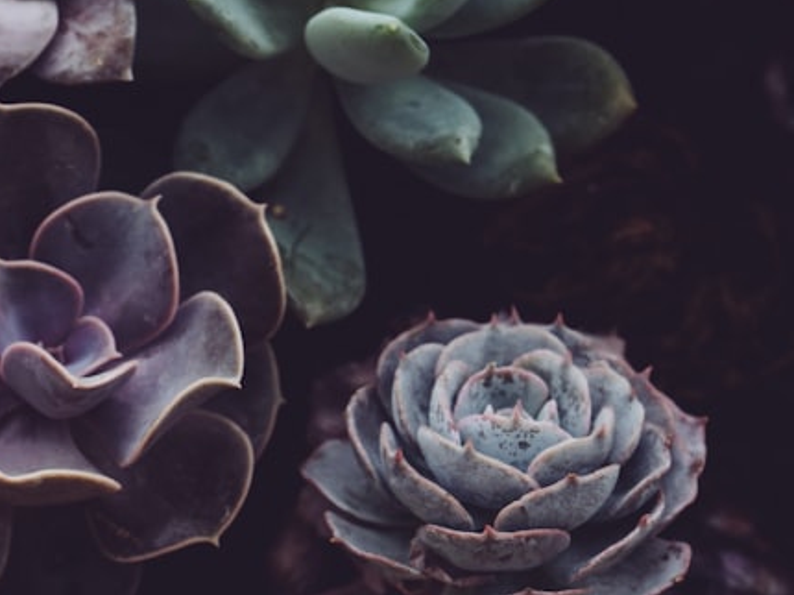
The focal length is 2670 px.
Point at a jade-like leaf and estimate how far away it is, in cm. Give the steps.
Position in the image: (316, 224)
Opposite edges: (311, 98), (324, 322)
Span in pixels = √((324 - 311)² + (322 - 98)²) = 224 px
True span ≈ 5.0 cm
Distance = focal length · true span / span in pixels = 2670 · 5.0 / 224 = 59.6 cm
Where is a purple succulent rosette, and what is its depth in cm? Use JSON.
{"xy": [60, 372], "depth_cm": 53.0}
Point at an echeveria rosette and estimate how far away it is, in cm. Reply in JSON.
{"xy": [394, 12], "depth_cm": 58.2}
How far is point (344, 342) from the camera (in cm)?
63.1
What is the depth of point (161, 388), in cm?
54.6
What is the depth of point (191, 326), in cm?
55.0
